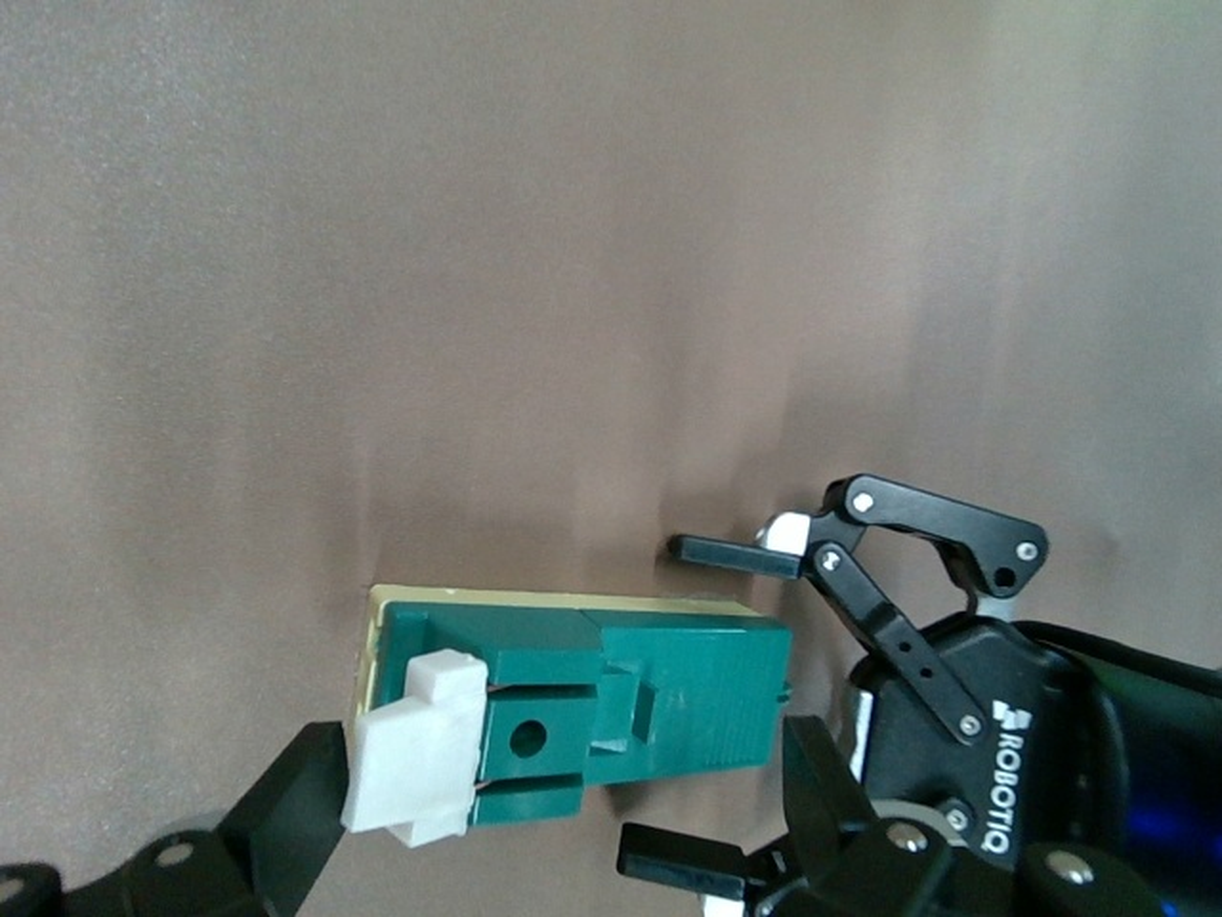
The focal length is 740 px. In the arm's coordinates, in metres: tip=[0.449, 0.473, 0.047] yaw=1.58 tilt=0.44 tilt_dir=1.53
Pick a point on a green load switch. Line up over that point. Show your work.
Green load switch: pixel (608, 688)
Spot straight below the gripper: (554, 716)
Error right in the image ≈ 0.020 m
Error up in the image ≈ -0.003 m
Image right, in the arm's axes = (cos(yaw), sin(yaw)) = (cos(1.58), sin(1.58)) = (-0.009, 1.000)
Image up, in the arm's axes = (-sin(yaw), cos(yaw)) = (-1.000, -0.009)
Move = error right · image right + error up · image up = 0.020 · (-0.009, 1.000) + (-0.003) · (-1.000, -0.009) = (0.003, 0.020) m
New position = tip + move = (0.449, 0.473) + (0.003, 0.020) = (0.452, 0.493) m
Length of the move = √(0.003² + 0.020²) = 0.02022 m
Lined up before the move (within 0.02 m)? 0.02022 ≥ 0.02, so no
